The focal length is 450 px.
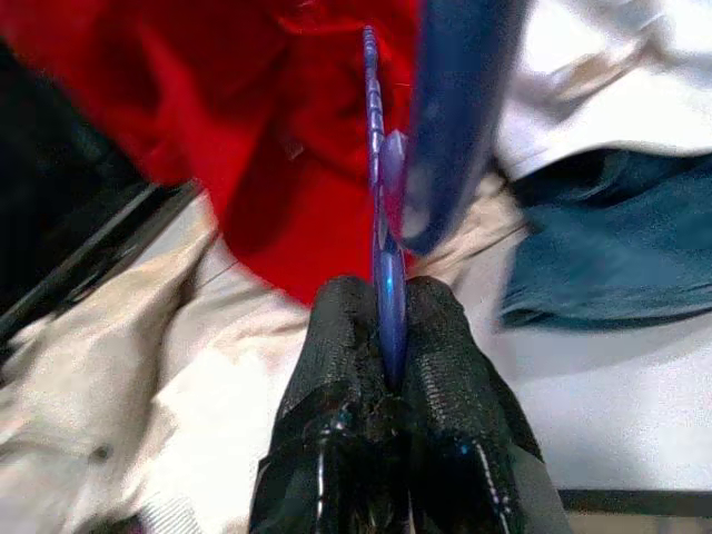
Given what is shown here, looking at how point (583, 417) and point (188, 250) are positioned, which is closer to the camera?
point (583, 417)

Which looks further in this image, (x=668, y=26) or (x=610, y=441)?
(x=668, y=26)

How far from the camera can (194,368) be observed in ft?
0.936

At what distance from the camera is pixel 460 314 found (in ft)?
0.254

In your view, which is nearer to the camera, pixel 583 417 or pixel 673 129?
pixel 583 417

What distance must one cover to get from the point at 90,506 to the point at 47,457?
37 millimetres

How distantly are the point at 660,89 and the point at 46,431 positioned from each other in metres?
0.374

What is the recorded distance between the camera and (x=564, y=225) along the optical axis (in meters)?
0.211

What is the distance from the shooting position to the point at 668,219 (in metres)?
0.199

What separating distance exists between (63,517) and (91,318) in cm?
13.6

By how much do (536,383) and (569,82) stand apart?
13.1cm

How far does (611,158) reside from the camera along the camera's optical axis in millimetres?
206

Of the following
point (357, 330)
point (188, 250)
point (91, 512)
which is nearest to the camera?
point (357, 330)

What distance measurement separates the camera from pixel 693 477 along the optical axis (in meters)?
0.138

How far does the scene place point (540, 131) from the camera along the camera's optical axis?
0.216 meters

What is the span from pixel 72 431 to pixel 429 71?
305 mm

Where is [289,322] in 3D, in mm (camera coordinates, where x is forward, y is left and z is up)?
(276, 42, -37)

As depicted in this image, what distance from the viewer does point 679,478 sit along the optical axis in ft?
0.458

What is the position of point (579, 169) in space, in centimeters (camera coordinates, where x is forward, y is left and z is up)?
(21.9, -10.8, 4.5)

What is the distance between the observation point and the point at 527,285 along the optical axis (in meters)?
0.195

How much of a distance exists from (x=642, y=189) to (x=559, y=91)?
0.202 ft

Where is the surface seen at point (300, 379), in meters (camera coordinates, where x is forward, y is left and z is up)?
(0.064, 0.008, -0.017)

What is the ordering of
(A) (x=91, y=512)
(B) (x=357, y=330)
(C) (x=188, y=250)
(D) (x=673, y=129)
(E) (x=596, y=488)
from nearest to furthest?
1. (B) (x=357, y=330)
2. (E) (x=596, y=488)
3. (D) (x=673, y=129)
4. (A) (x=91, y=512)
5. (C) (x=188, y=250)
